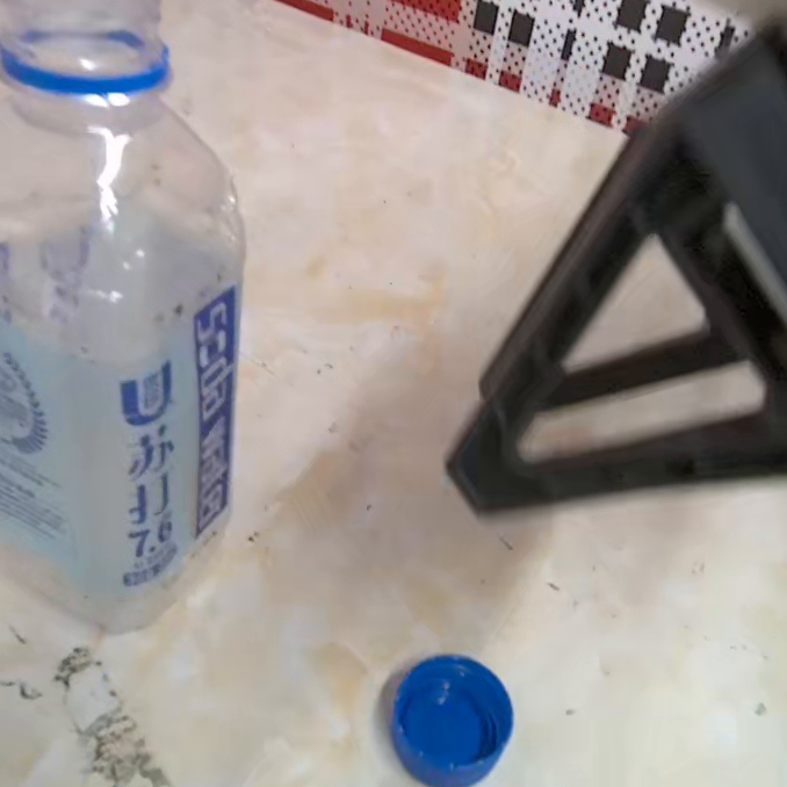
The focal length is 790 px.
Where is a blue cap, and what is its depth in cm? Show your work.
Location: (446, 726)
Edges: (392, 722), (512, 722)
Size in the image = 512 - 392 = 120 px
Actual size ≈ 3.3 cm
Distance from the camera = focal length · actual size / size in the image = 790 · 3.3 / 120 = 21.7 cm
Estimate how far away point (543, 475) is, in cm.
15.7
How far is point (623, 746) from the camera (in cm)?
22.5
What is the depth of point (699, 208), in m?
0.13
